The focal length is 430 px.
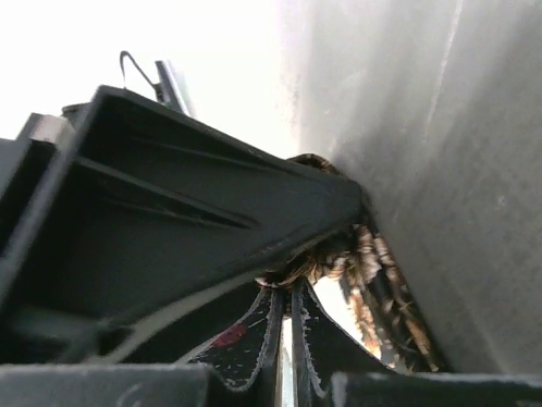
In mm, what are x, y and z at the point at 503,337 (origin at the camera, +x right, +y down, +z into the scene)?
(52, 30, 90)

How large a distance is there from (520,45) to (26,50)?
812mm

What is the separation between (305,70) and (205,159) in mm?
54

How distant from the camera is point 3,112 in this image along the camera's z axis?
783 millimetres

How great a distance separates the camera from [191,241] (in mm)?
114

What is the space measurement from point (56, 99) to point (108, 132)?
77.4 centimetres

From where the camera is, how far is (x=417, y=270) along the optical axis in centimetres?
11.6

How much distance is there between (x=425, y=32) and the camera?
0.297 feet

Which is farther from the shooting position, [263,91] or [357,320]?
[263,91]

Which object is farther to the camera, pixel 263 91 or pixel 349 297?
pixel 263 91

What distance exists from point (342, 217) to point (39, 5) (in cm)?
73.1

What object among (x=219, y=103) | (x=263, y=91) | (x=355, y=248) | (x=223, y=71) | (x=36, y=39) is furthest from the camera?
(x=36, y=39)

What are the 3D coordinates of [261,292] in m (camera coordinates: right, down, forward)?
(-0.003, 0.026, 0.124)

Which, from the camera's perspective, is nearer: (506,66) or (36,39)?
(506,66)

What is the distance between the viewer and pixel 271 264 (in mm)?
116

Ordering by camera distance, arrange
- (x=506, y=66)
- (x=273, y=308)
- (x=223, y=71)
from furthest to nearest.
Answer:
(x=223, y=71) > (x=273, y=308) > (x=506, y=66)

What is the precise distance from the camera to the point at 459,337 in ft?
0.344

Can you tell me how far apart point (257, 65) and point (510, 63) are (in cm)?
14.7

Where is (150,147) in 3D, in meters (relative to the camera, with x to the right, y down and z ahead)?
(-0.035, -0.016, 0.127)

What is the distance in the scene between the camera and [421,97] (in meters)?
0.097

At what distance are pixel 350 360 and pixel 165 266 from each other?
53mm

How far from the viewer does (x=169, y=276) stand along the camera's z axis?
0.349ft

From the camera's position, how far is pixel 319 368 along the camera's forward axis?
0.072m
